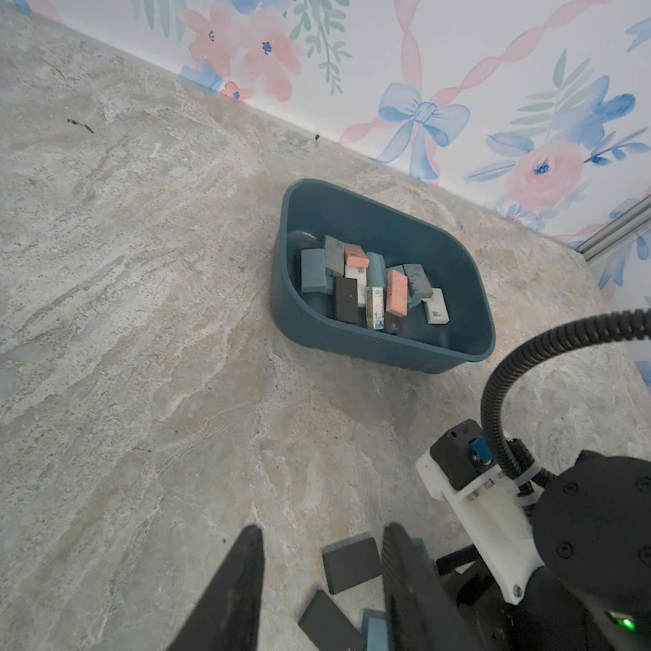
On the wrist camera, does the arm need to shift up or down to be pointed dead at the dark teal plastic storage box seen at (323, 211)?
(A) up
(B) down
(A) up

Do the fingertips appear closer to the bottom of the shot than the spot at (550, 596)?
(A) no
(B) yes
(A) no

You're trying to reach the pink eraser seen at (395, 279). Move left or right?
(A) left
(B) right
(B) right

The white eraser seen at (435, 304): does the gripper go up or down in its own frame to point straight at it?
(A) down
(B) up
(A) down

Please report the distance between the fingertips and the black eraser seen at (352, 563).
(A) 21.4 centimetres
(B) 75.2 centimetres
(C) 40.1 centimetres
(A) 21.4 centimetres

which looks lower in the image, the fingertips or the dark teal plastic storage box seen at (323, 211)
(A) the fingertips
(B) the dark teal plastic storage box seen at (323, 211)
(A) the fingertips

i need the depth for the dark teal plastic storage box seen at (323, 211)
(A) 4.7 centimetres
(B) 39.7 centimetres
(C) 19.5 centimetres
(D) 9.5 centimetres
(B) 39.7 centimetres

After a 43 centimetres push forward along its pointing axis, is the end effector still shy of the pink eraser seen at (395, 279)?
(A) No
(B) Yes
(A) No

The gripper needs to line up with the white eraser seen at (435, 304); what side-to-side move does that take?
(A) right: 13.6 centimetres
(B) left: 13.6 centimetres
(A) right: 13.6 centimetres

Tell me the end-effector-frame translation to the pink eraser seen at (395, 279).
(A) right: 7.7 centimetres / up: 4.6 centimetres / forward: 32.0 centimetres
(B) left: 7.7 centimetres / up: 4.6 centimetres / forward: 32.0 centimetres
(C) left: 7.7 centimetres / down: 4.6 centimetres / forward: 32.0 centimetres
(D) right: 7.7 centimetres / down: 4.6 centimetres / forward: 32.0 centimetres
(D) right: 7.7 centimetres / down: 4.6 centimetres / forward: 32.0 centimetres

